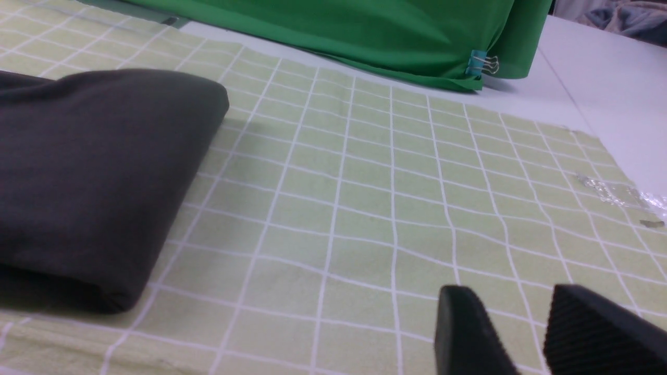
Taking depth into account, what's the distance between the point at <409, 165> and the point at <260, 272> in metres? Leave out the unit.
=> 0.212
Checking: how far is the point at <474, 279> from my camera right now in metres? Leave out the unit.
=> 0.351
What's the additional depth of the point at <409, 165> compared with the point at <260, 272> in metres? Leave out the unit.
=> 0.156
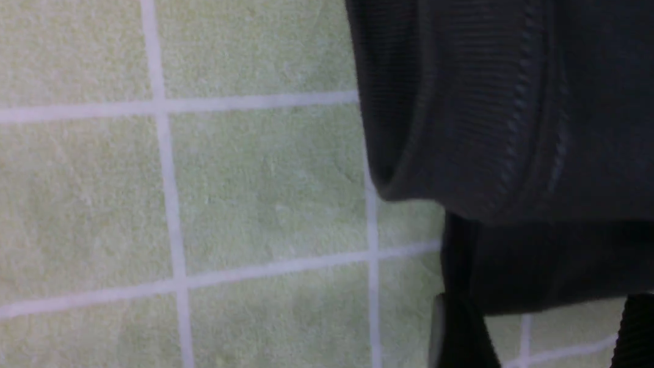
Taking depth into account, what's the distance between the point at <8, 121> and the point at <307, 32> in metres? Leave out the unit.
=> 0.066
Checking: how far is the point at <634, 247> from my camera right now in metres? Leave out the unit.
=> 0.154
